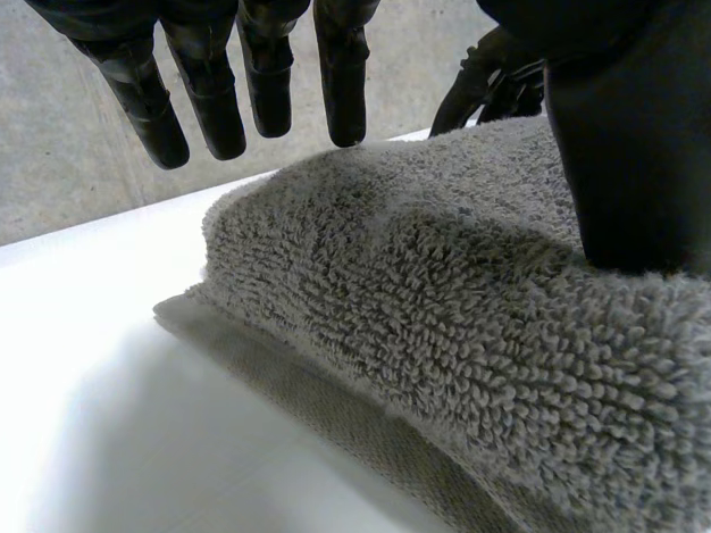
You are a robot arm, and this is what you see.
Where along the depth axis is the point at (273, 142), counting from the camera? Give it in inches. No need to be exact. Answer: 27
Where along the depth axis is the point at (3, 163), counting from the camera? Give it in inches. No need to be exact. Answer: 19
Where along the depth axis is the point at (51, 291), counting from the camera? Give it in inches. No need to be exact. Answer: 14
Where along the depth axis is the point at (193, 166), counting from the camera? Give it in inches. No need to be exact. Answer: 24
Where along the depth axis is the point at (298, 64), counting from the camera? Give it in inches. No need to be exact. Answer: 27
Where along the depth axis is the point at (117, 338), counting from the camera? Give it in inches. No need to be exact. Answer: 10
